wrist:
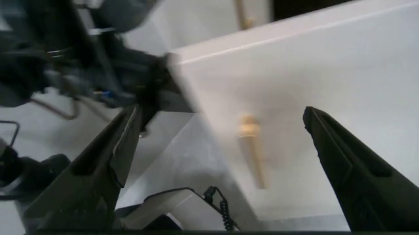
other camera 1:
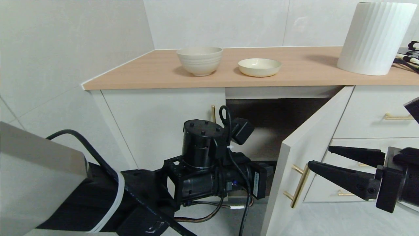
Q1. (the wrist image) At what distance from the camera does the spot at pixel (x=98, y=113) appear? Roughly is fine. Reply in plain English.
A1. Close to 727 millimetres.

